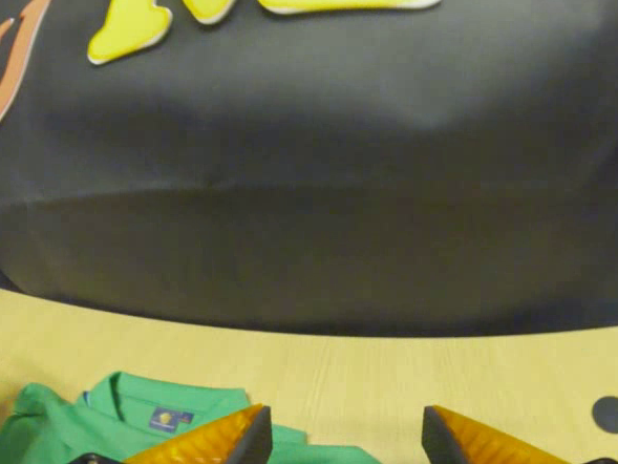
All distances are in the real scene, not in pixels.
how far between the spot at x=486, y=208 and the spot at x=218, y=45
Roughly 27.4 cm.
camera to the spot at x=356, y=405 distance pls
24.2 cm from the camera.
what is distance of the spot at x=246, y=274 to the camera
The spot at x=246, y=274 sits about 32.8 cm away.
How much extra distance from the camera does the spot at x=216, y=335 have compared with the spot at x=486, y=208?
9.5 cm, approximately.
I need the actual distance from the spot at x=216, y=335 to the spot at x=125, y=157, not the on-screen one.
It's about 23.4 cm.
